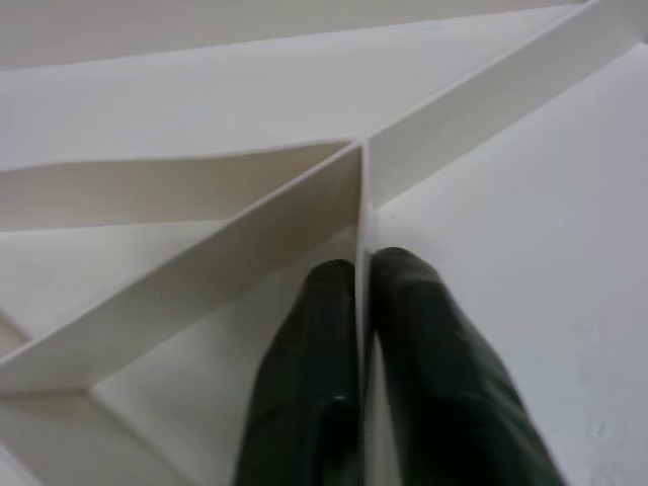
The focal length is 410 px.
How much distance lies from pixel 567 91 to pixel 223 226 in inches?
4.84

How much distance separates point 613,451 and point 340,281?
69 mm

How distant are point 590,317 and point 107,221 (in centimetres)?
15.4

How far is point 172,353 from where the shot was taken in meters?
0.119

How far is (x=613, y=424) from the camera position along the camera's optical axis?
0.286 feet

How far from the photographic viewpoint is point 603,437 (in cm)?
8.7

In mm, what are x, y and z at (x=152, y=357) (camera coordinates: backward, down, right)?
(-121, 34, -52)

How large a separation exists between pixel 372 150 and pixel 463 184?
39mm

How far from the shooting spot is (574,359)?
0.099 metres

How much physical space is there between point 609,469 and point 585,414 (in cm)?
1.2

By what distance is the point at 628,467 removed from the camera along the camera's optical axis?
0.085 meters

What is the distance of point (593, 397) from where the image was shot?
94 mm

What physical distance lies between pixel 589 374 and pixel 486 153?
0.069 m

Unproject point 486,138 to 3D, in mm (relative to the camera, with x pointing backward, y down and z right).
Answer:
(-128, -33, 50)

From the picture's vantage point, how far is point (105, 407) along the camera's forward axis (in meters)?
0.124

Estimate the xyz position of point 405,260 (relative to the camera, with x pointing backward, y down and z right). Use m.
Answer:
(-0.085, 0.004, 0.016)

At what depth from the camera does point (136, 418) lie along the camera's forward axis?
120 mm

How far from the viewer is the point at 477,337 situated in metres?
0.067
